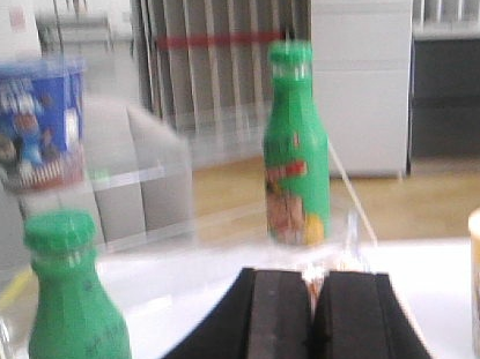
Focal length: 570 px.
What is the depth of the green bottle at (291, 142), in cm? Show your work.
True size ≈ 5.9 cm
Endpoints: (264, 144), (327, 141)
Apparent size = sqrt((327 - 264)^2 + (144 - 141)^2) = 63 px
Distance from the camera = focal length * true size / apparent size = 570 * 5.9 / 63 = 53.4 cm
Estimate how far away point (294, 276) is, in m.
0.11
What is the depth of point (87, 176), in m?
0.48
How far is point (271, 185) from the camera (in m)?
0.55
